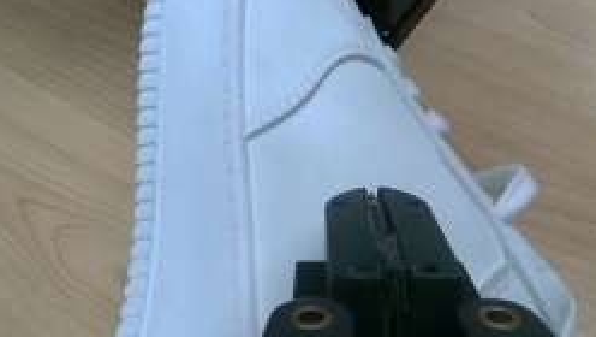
[request] How far does the surface at <195, 111> lie from the point of view of this shot? Tell me briefly.
[reply] Roughly 5.5 inches.
[request] For the surface at <465, 3> and the surface at <82, 261>, which is farther from the camera? Answer in a sentence.
[reply] The surface at <465, 3> is deeper.
[request] What's the camera's distance to the surface at <412, 63>? Tell me briefly.
[reply] Close to 10.8 inches.
[request] Is the surface at <1, 140> nearer to the camera than the surface at <231, 215>, or the other way round? Answer in a sentence.
[reply] The surface at <231, 215> sits closer.
